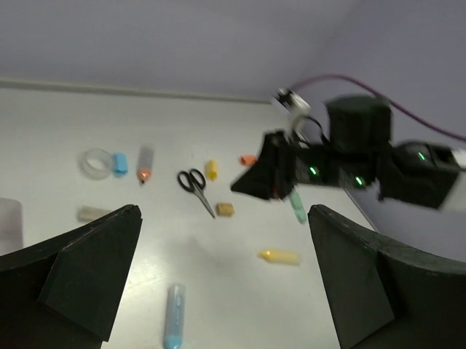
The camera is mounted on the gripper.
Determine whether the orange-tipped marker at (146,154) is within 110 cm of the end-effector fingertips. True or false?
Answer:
True.
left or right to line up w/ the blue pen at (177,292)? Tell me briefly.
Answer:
To reach the blue pen at (177,292), the hand has to go left.
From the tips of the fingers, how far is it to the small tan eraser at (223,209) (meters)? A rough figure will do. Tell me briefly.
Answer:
Measured from the fingertips, the small tan eraser at (223,209) is 0.41 m away.
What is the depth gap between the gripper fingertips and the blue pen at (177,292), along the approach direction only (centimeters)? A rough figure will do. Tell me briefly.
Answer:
The approach depth from the fingertips to the blue pen at (177,292) is about 5 cm.
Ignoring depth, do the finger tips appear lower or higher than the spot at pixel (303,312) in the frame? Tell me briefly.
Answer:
The finger tips are higher in the frame.
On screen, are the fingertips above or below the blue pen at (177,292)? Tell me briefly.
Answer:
The fingertips appear above the blue pen at (177,292) in the camera image.
